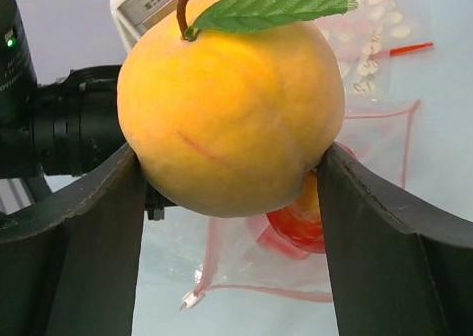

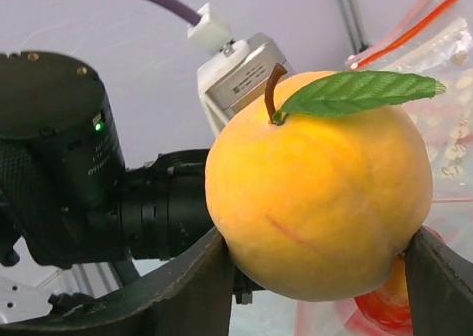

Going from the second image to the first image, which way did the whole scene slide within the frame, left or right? left
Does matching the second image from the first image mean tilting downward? no
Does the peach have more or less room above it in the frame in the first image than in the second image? less
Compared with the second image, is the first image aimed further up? no
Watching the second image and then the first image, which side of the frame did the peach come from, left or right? right
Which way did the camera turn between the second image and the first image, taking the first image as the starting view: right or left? left
